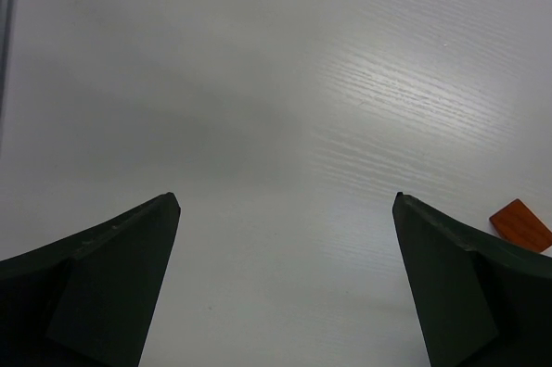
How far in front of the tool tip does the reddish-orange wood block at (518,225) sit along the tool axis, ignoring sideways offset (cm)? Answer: I'd say 6.2 centimeters.
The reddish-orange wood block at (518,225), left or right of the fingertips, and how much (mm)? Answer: Approximately 184 millimeters to the right.
